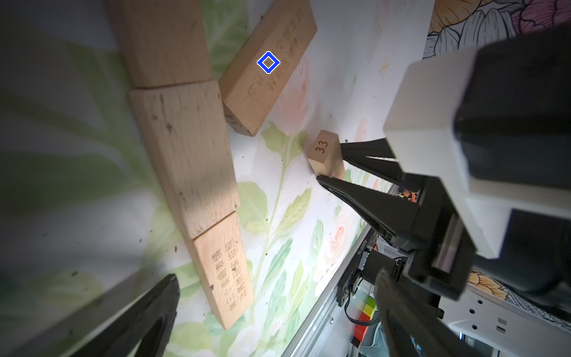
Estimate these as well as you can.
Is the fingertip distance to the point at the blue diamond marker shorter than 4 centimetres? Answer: No.
